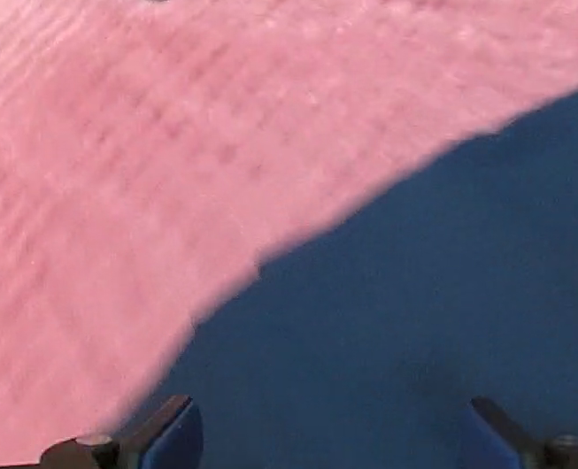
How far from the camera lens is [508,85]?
27.4 cm

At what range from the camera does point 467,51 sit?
289mm

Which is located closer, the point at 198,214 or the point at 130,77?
the point at 198,214

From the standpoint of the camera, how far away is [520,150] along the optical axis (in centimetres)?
25.2

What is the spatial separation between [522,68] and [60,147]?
23.6cm

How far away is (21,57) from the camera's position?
379 millimetres

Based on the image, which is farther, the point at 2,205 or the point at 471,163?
the point at 2,205

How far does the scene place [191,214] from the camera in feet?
0.954

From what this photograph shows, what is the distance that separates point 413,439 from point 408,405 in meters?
0.012

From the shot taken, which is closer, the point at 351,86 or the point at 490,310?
the point at 490,310

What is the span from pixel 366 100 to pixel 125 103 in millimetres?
128

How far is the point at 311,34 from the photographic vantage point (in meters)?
0.319

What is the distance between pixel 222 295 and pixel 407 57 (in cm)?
13.9

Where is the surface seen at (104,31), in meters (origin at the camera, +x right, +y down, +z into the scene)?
(-0.110, -0.120, 0.366)

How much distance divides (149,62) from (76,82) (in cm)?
4.7

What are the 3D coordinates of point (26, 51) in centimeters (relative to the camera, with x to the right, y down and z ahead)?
(-16.7, -11.5, 38.1)

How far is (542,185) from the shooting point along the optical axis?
242 millimetres

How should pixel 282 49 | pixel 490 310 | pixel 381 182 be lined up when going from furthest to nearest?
pixel 282 49 → pixel 381 182 → pixel 490 310

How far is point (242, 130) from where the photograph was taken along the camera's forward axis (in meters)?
0.304

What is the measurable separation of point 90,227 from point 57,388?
0.078 metres

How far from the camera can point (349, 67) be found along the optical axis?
0.995 ft

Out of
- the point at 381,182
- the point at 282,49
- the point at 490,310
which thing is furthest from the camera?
the point at 282,49

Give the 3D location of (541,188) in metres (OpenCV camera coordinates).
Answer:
(0.097, -0.018, 0.241)
